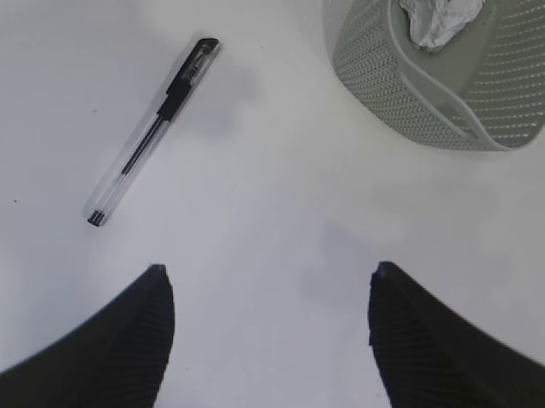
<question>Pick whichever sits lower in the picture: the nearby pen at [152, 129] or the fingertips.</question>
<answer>the fingertips</answer>
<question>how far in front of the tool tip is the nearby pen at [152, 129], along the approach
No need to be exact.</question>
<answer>18 cm</answer>
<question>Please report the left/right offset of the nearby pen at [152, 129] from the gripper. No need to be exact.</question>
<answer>8 cm to the left</answer>
